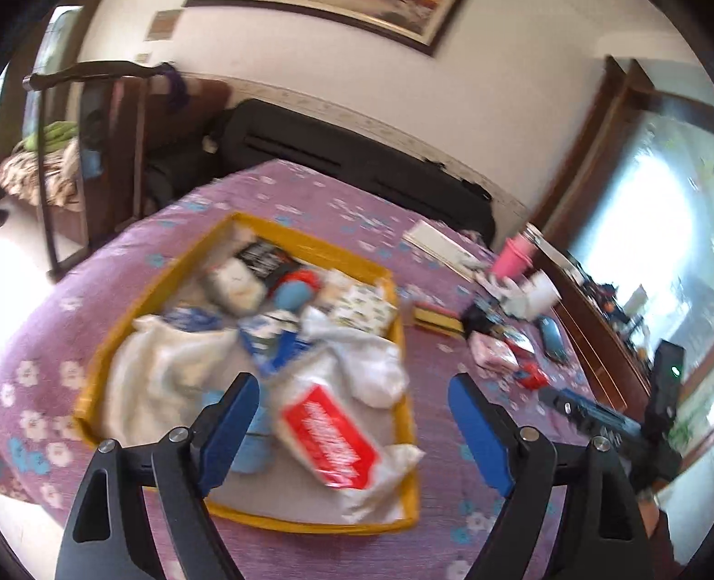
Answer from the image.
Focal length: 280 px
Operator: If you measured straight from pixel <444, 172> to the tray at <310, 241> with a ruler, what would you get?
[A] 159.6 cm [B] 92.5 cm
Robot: A
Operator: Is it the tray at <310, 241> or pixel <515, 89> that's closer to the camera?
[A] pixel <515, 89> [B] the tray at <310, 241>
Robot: B
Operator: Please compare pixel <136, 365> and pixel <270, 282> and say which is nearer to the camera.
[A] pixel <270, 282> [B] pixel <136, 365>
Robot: B
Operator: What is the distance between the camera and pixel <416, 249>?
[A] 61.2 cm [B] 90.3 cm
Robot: A
